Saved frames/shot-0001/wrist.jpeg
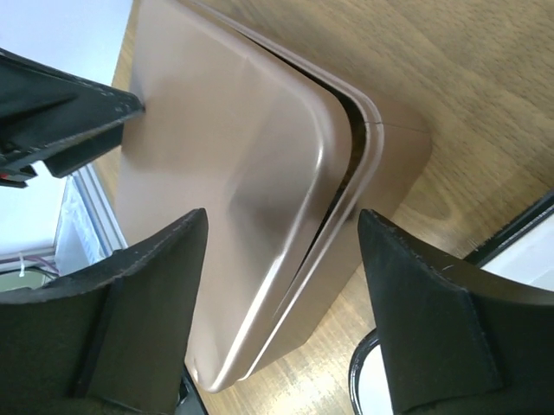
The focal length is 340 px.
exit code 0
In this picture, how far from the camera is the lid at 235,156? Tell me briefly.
Maybe 151 millimeters.
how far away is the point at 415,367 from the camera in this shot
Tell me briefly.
Around 90 millimeters.
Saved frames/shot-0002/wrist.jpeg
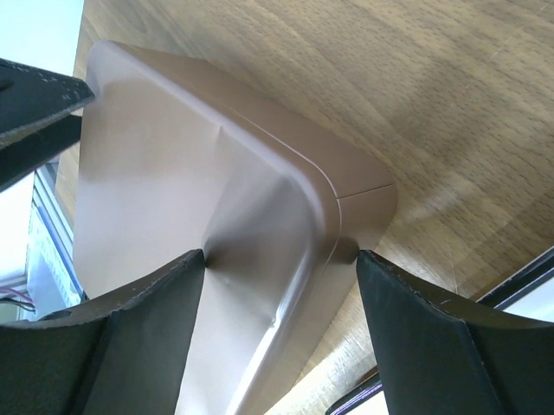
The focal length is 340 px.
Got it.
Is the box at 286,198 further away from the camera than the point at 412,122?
no
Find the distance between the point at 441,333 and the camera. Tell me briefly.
71 millimeters from the camera.
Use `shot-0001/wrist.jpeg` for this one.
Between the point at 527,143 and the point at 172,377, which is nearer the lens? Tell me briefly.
the point at 172,377
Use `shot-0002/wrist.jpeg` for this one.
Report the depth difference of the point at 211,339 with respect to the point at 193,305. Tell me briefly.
by 24 millimeters
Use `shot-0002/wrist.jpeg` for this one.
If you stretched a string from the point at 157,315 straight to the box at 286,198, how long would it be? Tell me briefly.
I get 53 millimeters.
